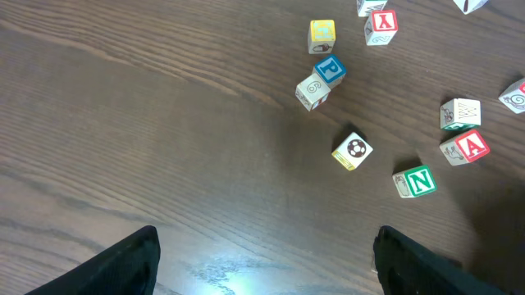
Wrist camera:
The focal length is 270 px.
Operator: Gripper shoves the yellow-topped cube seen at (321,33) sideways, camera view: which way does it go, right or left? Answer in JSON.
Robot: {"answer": "right"}
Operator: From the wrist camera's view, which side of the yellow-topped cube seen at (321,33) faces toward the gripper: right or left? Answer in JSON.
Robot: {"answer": "left"}
